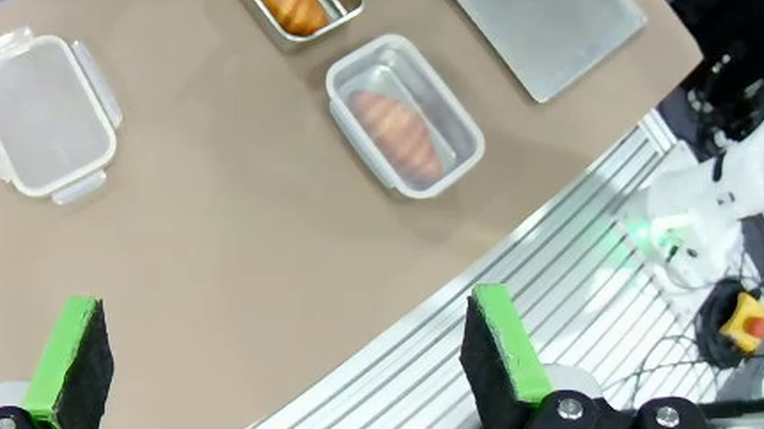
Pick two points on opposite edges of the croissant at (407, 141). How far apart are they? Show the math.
True span ~ 14.0 cm
Edges: (367, 90), (437, 180)
Apparent span = sqrt((437 - 367)**2 + (180 - 90)**2) = 114 px
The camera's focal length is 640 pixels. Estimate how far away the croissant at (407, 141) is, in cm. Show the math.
Depth = focal length * true span / apparent span = 640 * 14.0 / 114 = 78.6 cm
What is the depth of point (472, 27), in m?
0.88
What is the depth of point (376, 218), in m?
0.75
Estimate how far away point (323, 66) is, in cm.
81.2
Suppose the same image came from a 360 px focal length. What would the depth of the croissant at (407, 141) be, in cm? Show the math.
Depth = focal length * true span / apparent span = 360 * 14.0 / 114 = 44.2 cm
